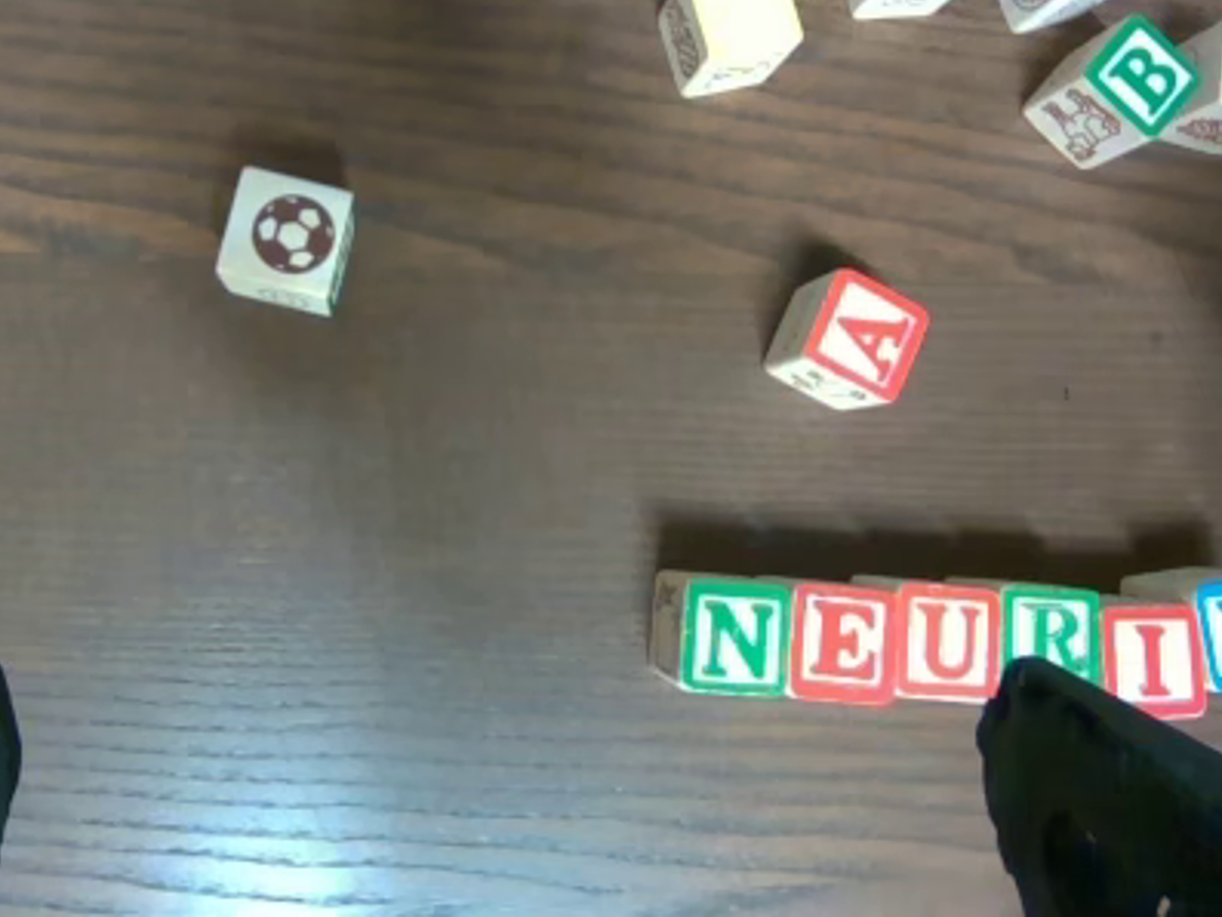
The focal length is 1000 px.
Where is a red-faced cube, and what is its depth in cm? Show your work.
Position in the image: (841, 613)
Edge pixels: (841, 701), (848, 585)
Size in the image = sqrt((848 - 841)^2 + (701 - 585)^2) = 116 px
Real size ≈ 3.1 cm
Distance from the camera = focal length * real size / size in the image = 1000 * 3.1 / 116 = 26.7 cm
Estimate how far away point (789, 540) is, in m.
0.30
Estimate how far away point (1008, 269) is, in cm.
32.0
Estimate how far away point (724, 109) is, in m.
0.32
